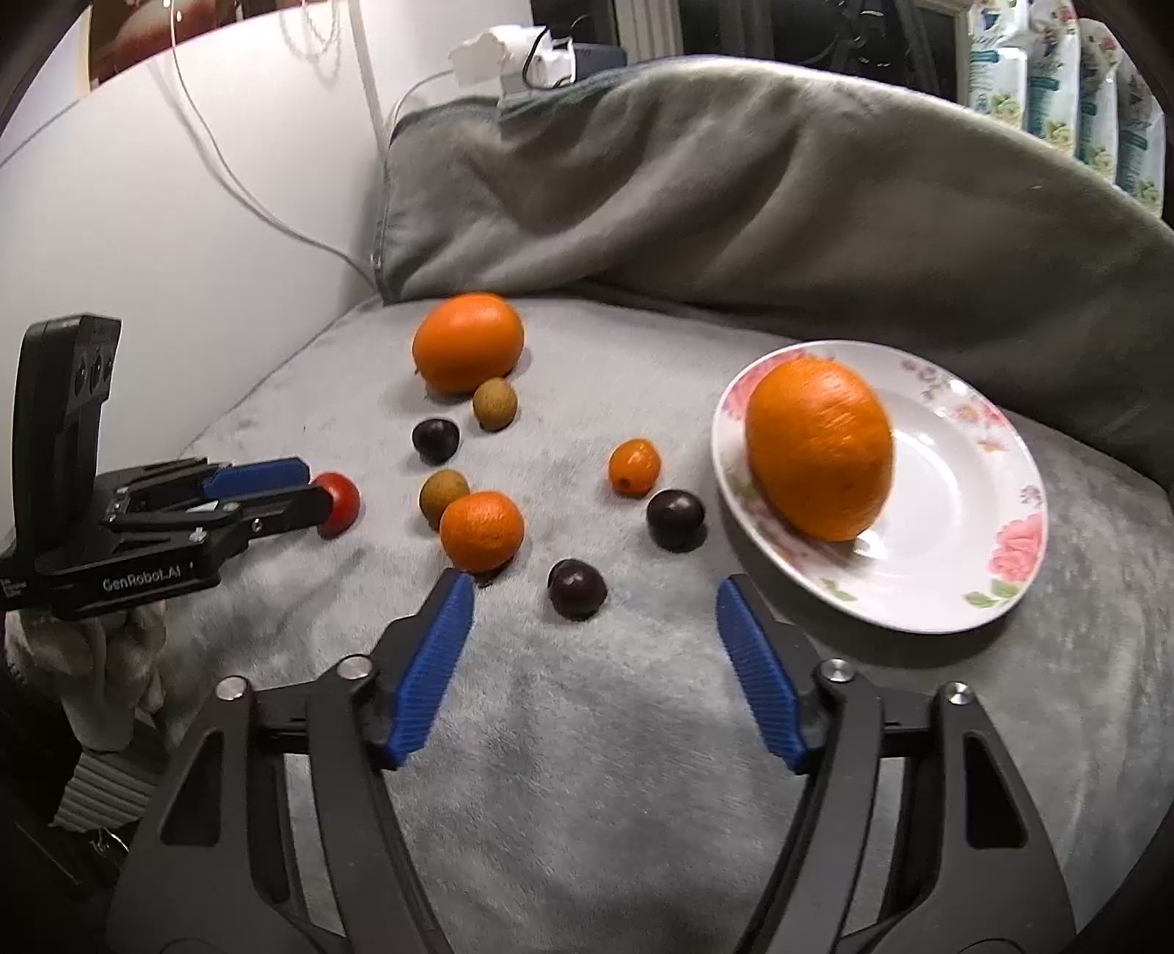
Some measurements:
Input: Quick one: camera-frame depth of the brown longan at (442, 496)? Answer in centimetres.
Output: about 20 centimetres
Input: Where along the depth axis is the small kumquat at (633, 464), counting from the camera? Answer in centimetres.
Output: about 21 centimetres
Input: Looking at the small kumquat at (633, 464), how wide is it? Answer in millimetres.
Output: about 24 millimetres
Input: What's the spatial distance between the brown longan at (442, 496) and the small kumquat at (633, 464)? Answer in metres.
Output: about 0.09 metres
